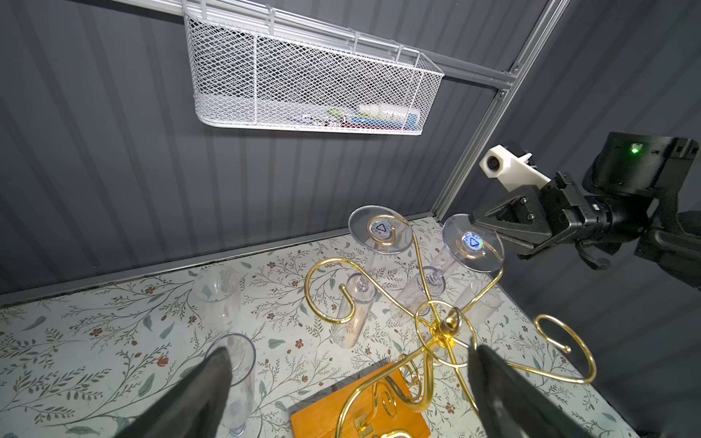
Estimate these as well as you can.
the spot at pixel (624, 179) distance to camera: 27 centimetres.
viewer distance to the floral cloth at (76, 341): 41 centimetres.
the spot at pixel (338, 154) observed depth: 60 centimetres.
estimated depth of the spot at pixel (153, 164): 43 centimetres.
range to the spot at pixel (536, 240): 28 centimetres.
the spot at pixel (209, 413) camera depth: 8 centimetres.
more distant of the spot at pixel (125, 365) / the spot at pixel (600, 202): The spot at pixel (125, 365).
